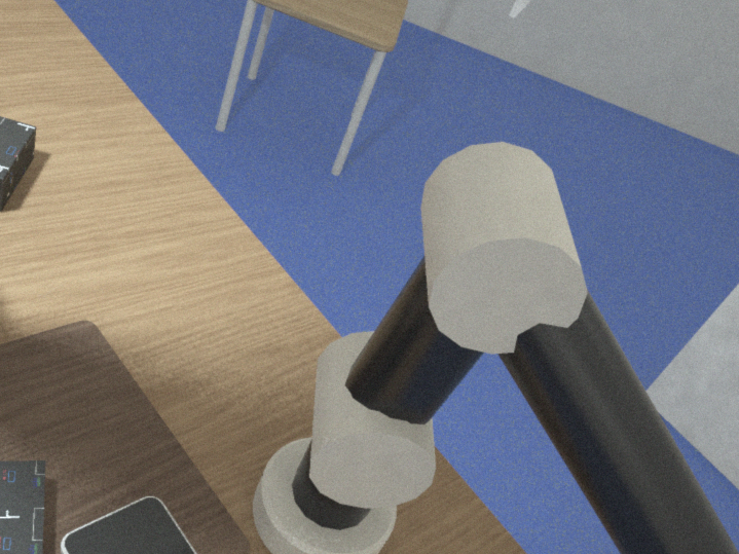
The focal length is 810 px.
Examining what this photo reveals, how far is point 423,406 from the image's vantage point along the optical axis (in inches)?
19.94

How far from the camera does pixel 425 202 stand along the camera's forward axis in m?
0.482

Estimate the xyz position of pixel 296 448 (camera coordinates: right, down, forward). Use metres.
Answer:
(-0.058, 0.136, 0.639)

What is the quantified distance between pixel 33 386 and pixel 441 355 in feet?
1.155

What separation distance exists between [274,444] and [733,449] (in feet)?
5.731

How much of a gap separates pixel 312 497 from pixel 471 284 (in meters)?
0.244

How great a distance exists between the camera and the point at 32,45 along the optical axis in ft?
3.260

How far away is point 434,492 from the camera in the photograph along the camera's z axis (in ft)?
2.289

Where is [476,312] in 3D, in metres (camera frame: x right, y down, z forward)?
(0.057, 0.019, 0.435)

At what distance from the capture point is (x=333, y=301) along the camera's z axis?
82.54 inches

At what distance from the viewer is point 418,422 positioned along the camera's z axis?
1.714 ft

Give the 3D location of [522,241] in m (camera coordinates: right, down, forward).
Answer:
(0.076, -0.018, 0.403)

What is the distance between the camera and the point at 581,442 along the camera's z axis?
461 mm

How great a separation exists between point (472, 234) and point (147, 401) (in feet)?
1.204

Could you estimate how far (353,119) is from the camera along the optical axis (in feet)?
7.902

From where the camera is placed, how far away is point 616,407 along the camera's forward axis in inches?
17.82
